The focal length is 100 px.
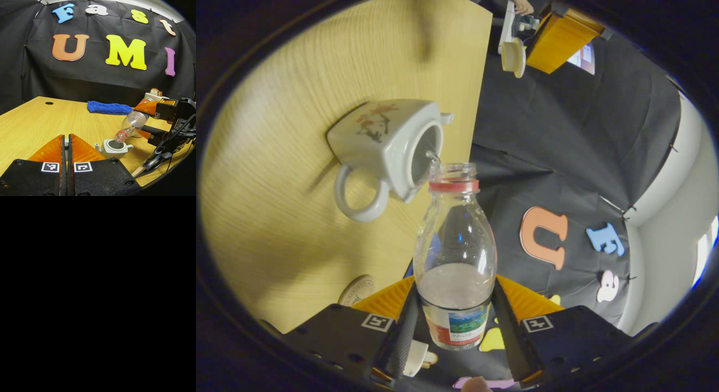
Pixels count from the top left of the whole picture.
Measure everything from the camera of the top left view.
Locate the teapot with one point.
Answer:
(114, 148)

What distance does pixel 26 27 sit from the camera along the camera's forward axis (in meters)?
0.537

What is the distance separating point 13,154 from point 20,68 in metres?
0.808

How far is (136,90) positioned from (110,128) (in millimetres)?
479

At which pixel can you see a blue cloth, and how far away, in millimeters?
[109, 107], 629 millimeters

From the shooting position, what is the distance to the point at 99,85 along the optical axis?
74.8 centimetres

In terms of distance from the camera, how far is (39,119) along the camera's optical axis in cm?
34.1

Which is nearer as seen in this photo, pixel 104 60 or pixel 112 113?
pixel 112 113

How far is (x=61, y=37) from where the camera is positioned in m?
0.696

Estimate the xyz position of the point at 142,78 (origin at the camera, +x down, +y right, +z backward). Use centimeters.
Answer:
(-16.9, 37.0, -74.3)

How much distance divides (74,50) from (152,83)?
70.8 cm

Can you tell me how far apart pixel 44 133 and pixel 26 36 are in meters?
0.968

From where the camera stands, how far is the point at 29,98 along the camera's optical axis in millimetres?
743

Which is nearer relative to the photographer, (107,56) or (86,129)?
(86,129)

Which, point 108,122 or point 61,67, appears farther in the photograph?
point 61,67

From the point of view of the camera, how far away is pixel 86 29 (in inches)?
27.68

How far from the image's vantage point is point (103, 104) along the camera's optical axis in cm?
69.0

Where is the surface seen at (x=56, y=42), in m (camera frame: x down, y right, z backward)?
(-0.551, -0.323, -0.692)

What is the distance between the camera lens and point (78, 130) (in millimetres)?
347
